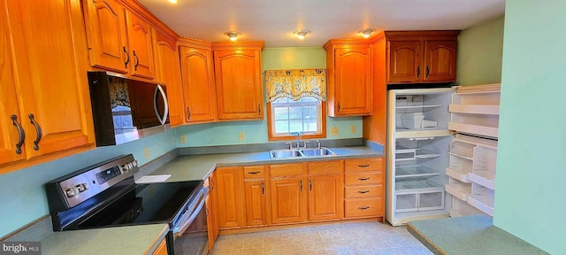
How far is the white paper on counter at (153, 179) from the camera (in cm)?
211.1
